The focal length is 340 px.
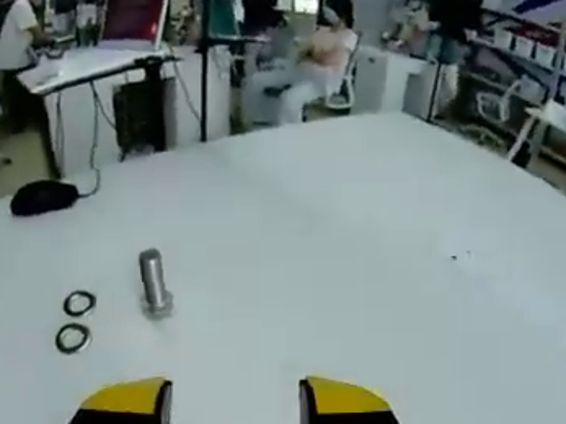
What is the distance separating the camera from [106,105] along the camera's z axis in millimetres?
1816

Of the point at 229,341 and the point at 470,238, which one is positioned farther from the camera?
the point at 470,238

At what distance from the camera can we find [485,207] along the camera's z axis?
1.814 ft

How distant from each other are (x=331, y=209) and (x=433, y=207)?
0.596 feet

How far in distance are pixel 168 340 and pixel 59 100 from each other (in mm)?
1893

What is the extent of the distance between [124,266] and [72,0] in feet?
16.312

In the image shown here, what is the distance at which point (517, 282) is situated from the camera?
0.383m

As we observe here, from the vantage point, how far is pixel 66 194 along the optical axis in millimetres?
426

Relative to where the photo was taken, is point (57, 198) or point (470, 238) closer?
point (57, 198)

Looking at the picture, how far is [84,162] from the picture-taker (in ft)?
5.960

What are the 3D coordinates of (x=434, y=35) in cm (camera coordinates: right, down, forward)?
(177.9, -196.9, 325.1)

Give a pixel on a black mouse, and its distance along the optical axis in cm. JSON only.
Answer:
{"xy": [30, 198], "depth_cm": 39.7}

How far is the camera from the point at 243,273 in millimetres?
359

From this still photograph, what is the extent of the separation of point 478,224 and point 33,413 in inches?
24.41

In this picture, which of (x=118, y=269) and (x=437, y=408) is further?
(x=118, y=269)

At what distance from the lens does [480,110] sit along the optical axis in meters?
3.816

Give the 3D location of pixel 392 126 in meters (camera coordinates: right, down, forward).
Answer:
(0.305, -0.233, 0.896)

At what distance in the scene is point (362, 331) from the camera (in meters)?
0.305

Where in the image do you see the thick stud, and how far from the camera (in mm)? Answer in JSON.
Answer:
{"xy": [154, 282], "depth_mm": 274}
